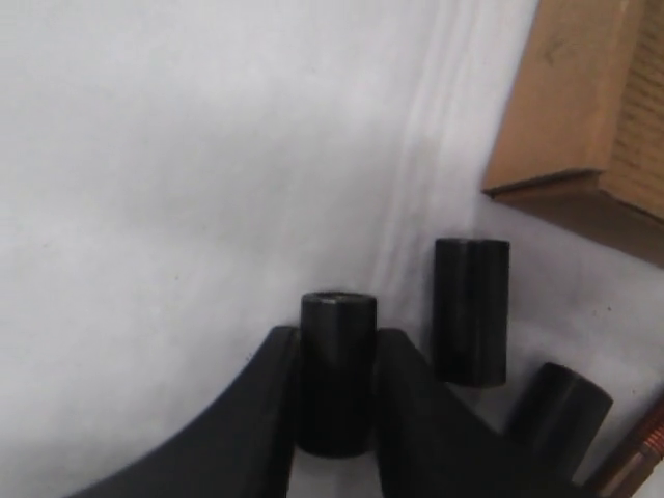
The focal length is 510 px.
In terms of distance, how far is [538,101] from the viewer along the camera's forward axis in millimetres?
116

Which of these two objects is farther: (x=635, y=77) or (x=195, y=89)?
(x=195, y=89)

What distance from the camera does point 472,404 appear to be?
133 mm

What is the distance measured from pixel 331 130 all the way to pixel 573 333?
3.34 inches

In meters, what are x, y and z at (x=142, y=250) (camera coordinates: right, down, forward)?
(-0.043, 0.005, 0.117)

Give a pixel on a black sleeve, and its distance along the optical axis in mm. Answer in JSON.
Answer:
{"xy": [338, 364], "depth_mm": 109}

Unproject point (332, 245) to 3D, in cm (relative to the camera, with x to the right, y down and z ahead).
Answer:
(0.0, 0.5, 12.6)

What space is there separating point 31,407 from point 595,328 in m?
0.140

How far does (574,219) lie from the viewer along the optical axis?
125 mm

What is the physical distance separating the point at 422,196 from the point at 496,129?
27 mm

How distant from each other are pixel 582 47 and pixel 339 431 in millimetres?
93

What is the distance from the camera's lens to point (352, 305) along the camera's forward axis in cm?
10.9

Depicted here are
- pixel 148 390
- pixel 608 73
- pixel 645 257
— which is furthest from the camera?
pixel 645 257

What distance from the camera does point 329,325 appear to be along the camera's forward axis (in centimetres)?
10.9

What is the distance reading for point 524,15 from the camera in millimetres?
138

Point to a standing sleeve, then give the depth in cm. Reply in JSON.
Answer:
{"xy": [471, 310], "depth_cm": 11.8}

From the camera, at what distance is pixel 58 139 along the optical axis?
11.4 cm

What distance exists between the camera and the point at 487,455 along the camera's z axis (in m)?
0.069

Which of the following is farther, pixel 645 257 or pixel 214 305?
pixel 645 257
